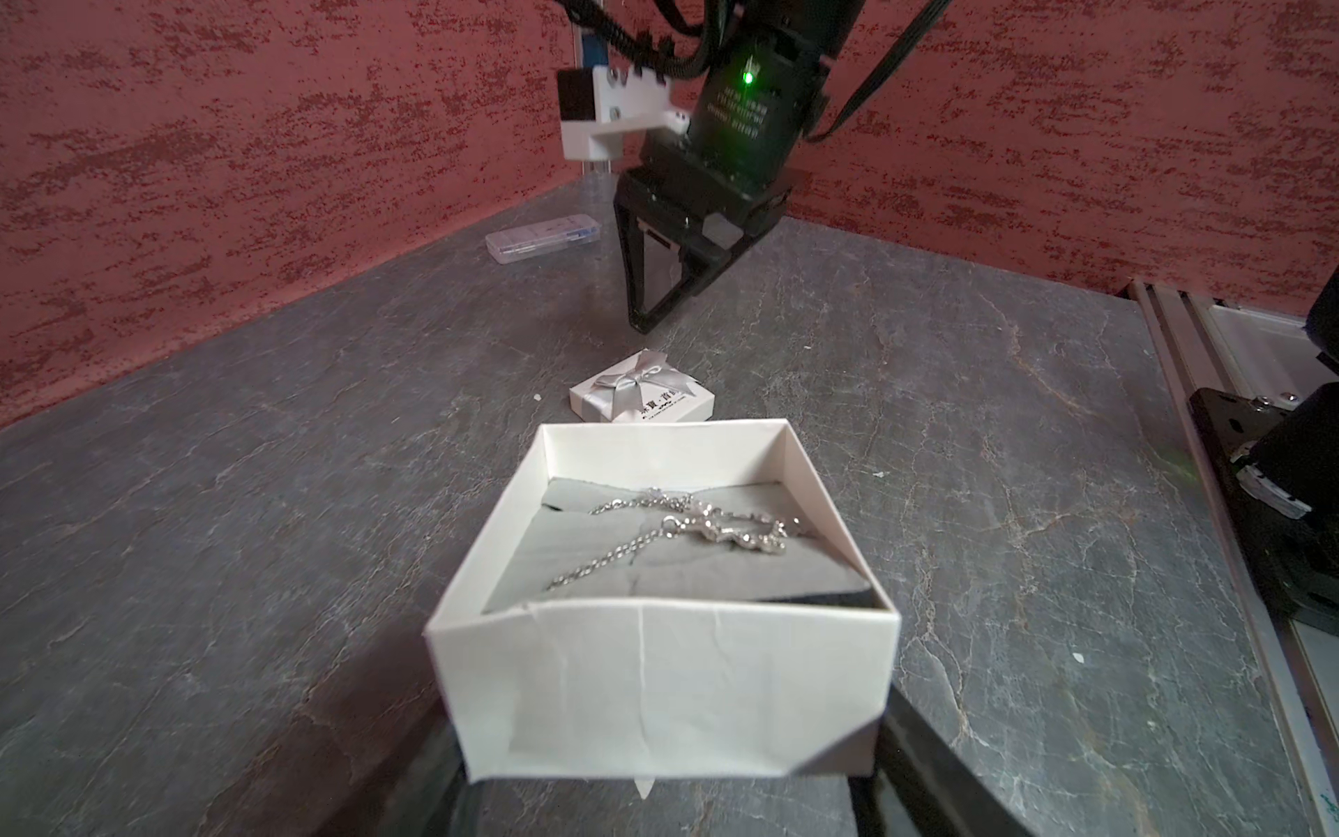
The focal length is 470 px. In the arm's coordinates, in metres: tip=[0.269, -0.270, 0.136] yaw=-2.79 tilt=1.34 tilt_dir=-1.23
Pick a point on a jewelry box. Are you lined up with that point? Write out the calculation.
Jewelry box: pixel (651, 688)
Spot straight below the gripper: below the image
Error right in the image ≈ -0.002 m
Error up in the image ≈ -0.012 m (measured in the arm's xy plane; from this camera angle, the point appears above the landing spot)
Image right, in the arm's axes = (cos(yaw), sin(yaw)) = (cos(-2.79), sin(-2.79)) = (-0.939, -0.344)
Image up, in the arm's axes = (-sin(yaw), cos(yaw)) = (0.344, -0.939)
Move = error right * image right + error up * image up = -0.002 * (-0.939, -0.344) + (-0.012) * (0.344, -0.939) = (-0.002, 0.012) m
New position = tip + move = (0.269, -0.270) + (-0.002, 0.012) = (0.267, -0.258) m
Length of the move = sqrt((-0.002)^2 + 0.012^2) = 0.012 m
Lined up (within 0.02 m)? 0.012 < 0.02, so yes
